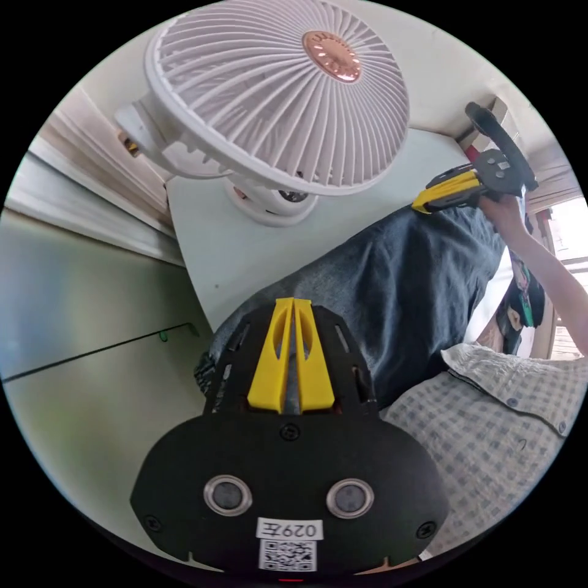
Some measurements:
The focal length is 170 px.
Operator: depth from camera for the point at [297, 240]
Reply in plain English.
Robot: The point at [297, 240] sits about 0.254 m away.
Operator: Quick one: depth of the point at [393, 345]? Reply in plain English.
Robot: 0.242 m.
Operator: Tell me how far it is between the point at [315, 247] and the dark blue denim jeans at [392, 294]. Reply in plain English.
Robot: Just about 0.138 m.
